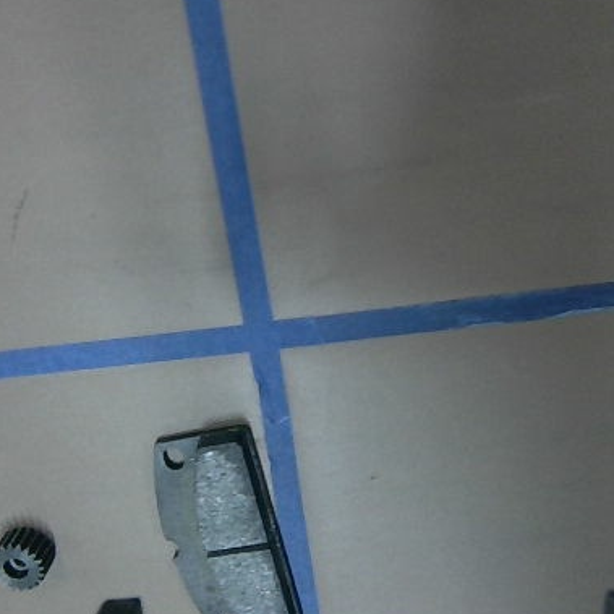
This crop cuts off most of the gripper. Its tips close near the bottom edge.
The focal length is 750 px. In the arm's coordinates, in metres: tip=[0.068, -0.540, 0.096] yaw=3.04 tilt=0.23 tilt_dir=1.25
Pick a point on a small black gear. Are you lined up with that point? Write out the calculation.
Small black gear: at (23, 556)
Spot straight below the gripper: (362, 404)
Gap right in the picture: about -0.126 m
Gap up in the picture: about -0.057 m
Picture right, in the arm's axes = (cos(yaw), sin(yaw)) = (cos(3.04), sin(3.04)) = (-0.995, 0.101)
Picture up, in the arm's axes = (-sin(yaw), cos(yaw)) = (-0.101, -0.995)
Move = gap right * picture right + gap up * picture up = -0.126 * (-0.995, 0.101) + (-0.057) * (-0.101, -0.995) = (0.131, 0.044) m
Target = tip + move = (0.068, -0.540) + (0.131, 0.044) = (0.199, -0.496) m
Distance to move = sqrt(0.131^2 + 0.044^2) = 0.138 m
Lined up (within 0.02 m)? 0.138 >= 0.02, so no
